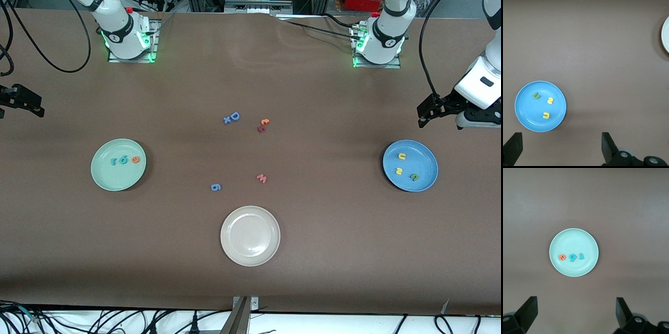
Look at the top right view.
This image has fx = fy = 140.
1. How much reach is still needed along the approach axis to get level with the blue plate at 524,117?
0.358 metres
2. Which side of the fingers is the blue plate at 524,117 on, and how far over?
0.174 metres left
